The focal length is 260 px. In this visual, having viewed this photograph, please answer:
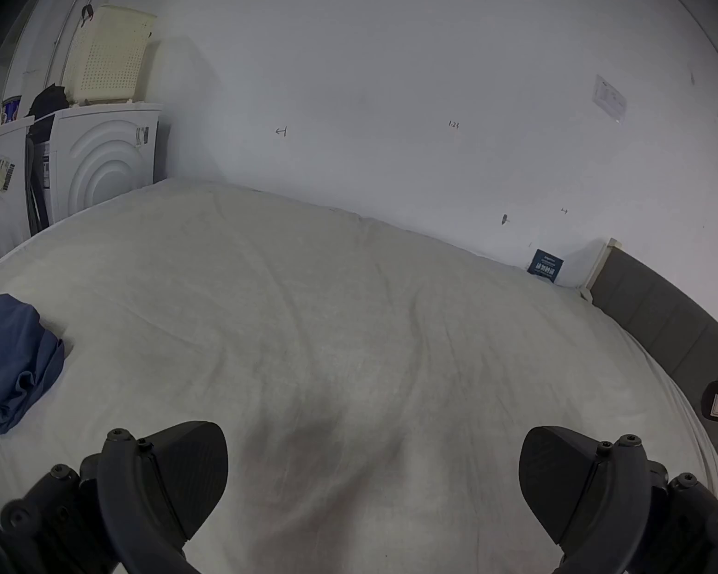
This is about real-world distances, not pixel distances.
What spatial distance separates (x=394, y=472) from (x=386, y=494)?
2.5 centimetres

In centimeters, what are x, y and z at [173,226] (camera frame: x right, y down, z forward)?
(-44.1, -14.6, 51.8)

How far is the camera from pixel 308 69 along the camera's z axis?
789 millimetres

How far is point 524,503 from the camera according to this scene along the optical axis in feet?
0.62

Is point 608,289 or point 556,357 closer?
point 556,357

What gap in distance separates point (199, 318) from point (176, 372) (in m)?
0.09

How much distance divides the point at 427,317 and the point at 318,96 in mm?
922

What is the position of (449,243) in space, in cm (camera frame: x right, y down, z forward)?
(37.5, -18.5, 105.0)

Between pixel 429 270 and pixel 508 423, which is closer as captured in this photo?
pixel 508 423

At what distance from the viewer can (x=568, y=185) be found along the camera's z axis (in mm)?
849

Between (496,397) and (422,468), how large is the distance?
0.17 meters

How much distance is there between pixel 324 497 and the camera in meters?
0.18

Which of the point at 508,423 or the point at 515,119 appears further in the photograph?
the point at 515,119

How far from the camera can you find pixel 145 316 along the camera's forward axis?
0.29 m

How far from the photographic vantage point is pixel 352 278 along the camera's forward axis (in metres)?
0.51

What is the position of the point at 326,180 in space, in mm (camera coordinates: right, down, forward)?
(-132, -422, 994)

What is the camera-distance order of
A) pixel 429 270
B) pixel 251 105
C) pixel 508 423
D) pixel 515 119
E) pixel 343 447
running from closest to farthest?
pixel 343 447, pixel 508 423, pixel 429 270, pixel 515 119, pixel 251 105

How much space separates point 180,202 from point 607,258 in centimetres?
172.5

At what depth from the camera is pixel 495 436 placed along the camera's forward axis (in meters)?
0.27

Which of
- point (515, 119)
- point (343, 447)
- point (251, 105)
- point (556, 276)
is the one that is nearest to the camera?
point (343, 447)

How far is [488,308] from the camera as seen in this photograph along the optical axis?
1.850 feet

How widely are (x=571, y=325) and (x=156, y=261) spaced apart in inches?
41.03

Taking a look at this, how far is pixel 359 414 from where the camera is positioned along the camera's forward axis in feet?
0.86
